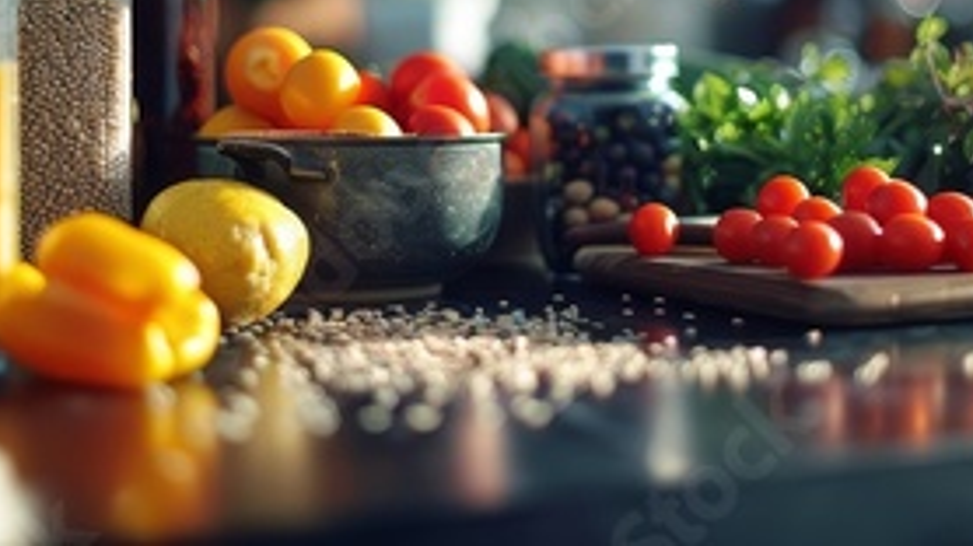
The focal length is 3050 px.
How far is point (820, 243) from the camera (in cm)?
128.2
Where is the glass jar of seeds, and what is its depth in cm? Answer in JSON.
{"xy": [68, 29], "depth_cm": 128.8}
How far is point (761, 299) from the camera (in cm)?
128.5
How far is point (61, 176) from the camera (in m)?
1.287
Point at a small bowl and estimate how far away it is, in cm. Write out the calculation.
Location: (376, 204)
Endpoints: (197, 169), (498, 229)
Span in the image = sqrt((498 - 197)^2 + (229 - 169)^2) = 307 px
Actual span ≈ 13.5 cm
Depth = focal length * actual span / span in the image = 3050 * 13.5 / 307 = 134.1 cm
